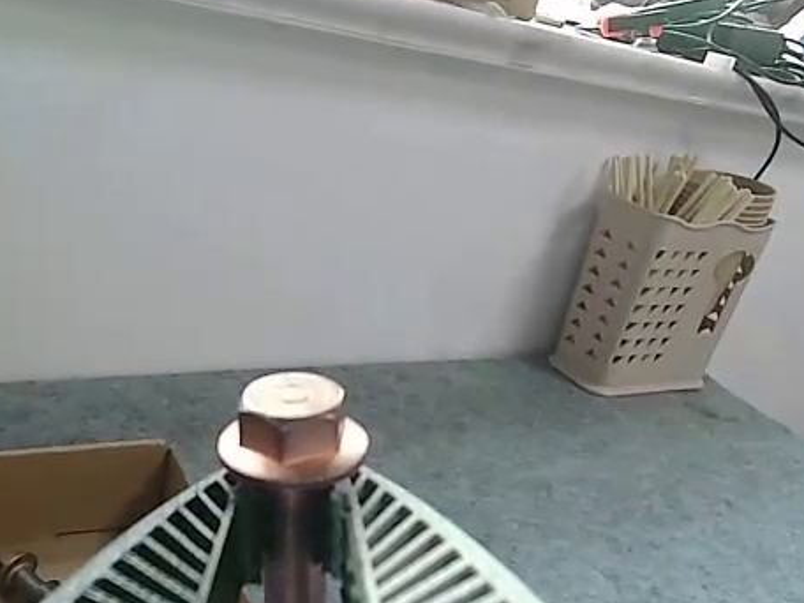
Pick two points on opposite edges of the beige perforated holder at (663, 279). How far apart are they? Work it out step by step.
Actual size ≈ 13.3 cm
Opposite edges: (581, 277), (727, 319)
Apparent size = √((727 - 581)² + (319 - 277)²) = 152 px
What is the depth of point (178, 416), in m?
0.50
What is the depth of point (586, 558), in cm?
46.5
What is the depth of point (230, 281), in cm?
53.7
